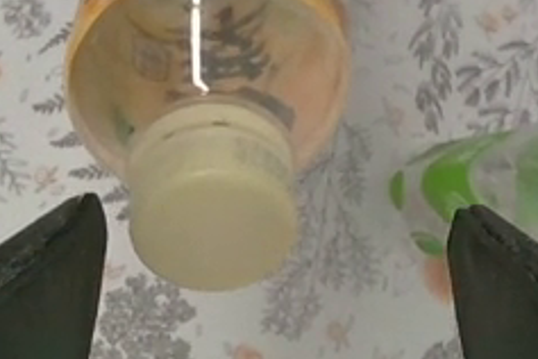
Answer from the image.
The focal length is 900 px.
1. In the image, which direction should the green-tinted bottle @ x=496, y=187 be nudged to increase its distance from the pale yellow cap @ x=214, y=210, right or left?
Right.
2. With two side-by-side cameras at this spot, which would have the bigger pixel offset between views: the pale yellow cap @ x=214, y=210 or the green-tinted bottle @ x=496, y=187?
The pale yellow cap.
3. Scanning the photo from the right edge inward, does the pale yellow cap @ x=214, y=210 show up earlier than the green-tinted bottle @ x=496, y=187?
No.
